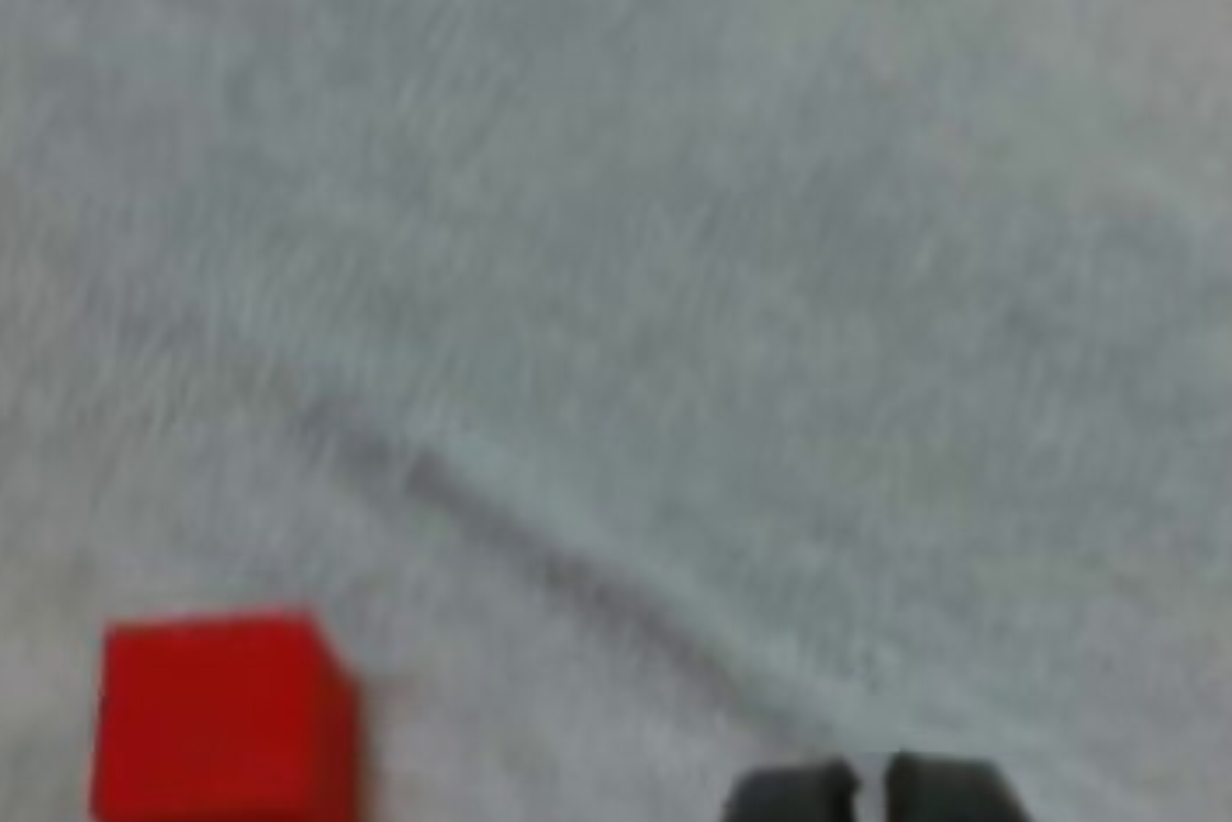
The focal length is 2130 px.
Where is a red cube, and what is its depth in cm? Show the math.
Position in the image: (229, 715)
Opposite edges: (96, 745), (358, 745)
Size in pixels = 358 - 96 = 262 px
Physical size: about 4.9 cm
Depth = focal length * physical size / size in pixels = 2130 * 4.9 / 262 = 39.8 cm
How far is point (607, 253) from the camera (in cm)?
48.0
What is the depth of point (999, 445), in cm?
45.1
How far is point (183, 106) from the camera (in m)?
0.51
